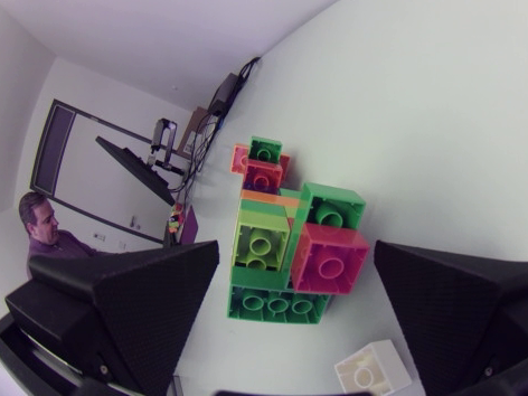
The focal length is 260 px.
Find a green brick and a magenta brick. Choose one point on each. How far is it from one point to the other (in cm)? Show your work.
Green brick: at (266, 149), depth ≈ 24.8 cm
Magenta brick: at (333, 248), depth ≈ 12.5 cm
Gap in the image plane ≈ 8.3 cm
Depth gap = 24.8 − 12.5 = 12.3 cm
Total distance = √(gap in the image plane² + depth gap²) = √(8.3² + 12.3²) = 14.8 cm
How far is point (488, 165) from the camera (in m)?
0.11
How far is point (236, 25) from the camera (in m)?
0.62
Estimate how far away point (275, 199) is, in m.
0.20
